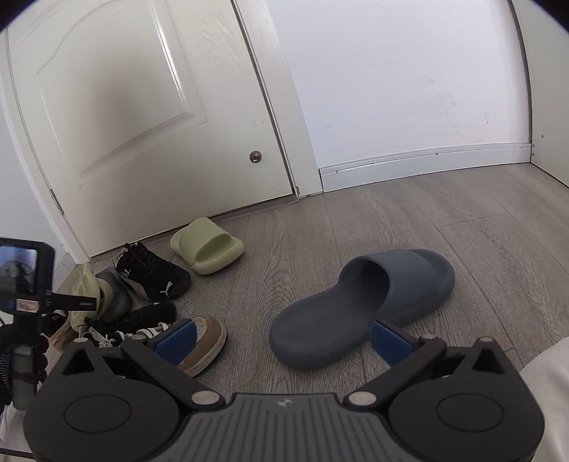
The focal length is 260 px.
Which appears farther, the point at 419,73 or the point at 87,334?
the point at 419,73

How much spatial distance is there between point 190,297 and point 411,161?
24.04 inches

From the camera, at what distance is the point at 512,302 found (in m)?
0.261

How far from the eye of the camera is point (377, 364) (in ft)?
0.899

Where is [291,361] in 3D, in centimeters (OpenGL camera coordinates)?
(0.5, -12.3, -29.4)

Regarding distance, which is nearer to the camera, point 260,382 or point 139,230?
point 260,382

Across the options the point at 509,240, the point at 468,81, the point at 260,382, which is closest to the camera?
the point at 260,382

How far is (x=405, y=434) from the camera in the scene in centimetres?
4.1

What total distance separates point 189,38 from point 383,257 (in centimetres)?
61.1

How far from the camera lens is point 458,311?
29.0 centimetres

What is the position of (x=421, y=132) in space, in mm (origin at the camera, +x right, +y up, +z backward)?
(342, 315, -560)

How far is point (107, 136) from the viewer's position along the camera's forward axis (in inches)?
21.44

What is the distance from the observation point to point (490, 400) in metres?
0.043

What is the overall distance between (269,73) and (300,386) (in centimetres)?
59.3

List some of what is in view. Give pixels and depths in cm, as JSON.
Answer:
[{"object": "white door", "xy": [142, 107], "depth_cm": 51.1}, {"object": "dark grey slide", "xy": [363, 302], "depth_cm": 32.4}]

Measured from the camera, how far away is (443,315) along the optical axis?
29.4 centimetres

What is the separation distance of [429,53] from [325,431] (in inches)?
28.91

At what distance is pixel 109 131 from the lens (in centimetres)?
53.6
